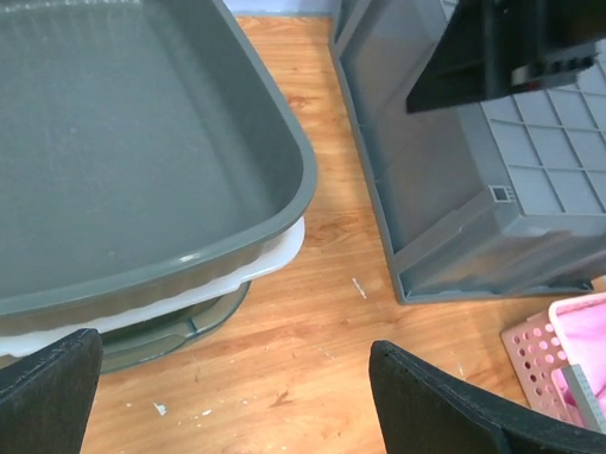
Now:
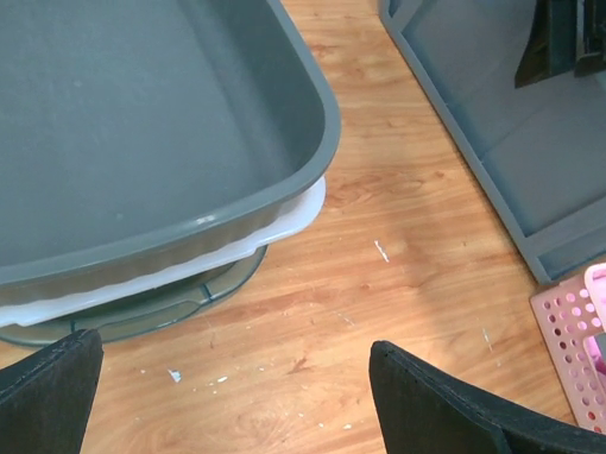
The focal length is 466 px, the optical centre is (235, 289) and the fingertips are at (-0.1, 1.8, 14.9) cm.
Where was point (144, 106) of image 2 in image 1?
[136, 152]
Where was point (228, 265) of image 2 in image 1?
[214, 300]
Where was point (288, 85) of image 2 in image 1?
[269, 134]
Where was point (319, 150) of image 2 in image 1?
[298, 193]
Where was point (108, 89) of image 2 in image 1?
[102, 136]
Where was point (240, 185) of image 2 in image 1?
[226, 226]
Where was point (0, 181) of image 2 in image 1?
out of view
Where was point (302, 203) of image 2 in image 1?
[283, 242]
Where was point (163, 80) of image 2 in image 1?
[154, 128]
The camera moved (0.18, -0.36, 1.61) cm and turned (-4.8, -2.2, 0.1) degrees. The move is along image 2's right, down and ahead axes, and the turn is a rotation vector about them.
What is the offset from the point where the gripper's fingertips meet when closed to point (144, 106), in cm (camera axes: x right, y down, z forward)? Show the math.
Match in image 1: (136, 152)
Lens distortion: small
Without the rotation = (136, 152) rotated by (4.8, 2.2, -0.1) degrees = (152, 110)
Shift in x = 152 - 144 = 8 px, too small to triangulate
Estimated depth ~ 32.0 cm
Right of the camera = (x - centre x) * depth / focal length = (144 - 235) * 32.0 / 466 = -6.2 cm
Down from the camera = (y - centre y) * depth / focal length = (106 - 289) * 32.0 / 466 = -12.6 cm
Offset = (right, down, depth) - fingertips = (-6.2, -12.6, 32.0) - (-0.1, 1.8, 14.9) = (-6.1, -14.4, 17.1) cm
Between the fingers? no
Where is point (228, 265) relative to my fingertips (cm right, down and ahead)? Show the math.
Match in image 1: (214, 300)
Lens distortion: small
Without the rotation = (214, 300) rotated by (4.8, 2.2, -0.1) degrees = (232, 261)
Shift in x = 232 - 228 = 4 px, too small to triangulate
Estimated depth ~ 35.5 cm
Right of the camera = (x - centre x) * depth / focal length = (228 - 235) * 35.5 / 466 = -0.5 cm
Down from the camera = (y - centre y) * depth / focal length = (265 - 289) * 35.5 / 466 = -1.8 cm
Offset = (right, down, depth) - fingertips = (-0.5, -1.8, 35.5) - (-0.1, 1.8, 14.9) = (-0.4, -3.6, 20.6) cm
Between the fingers? no
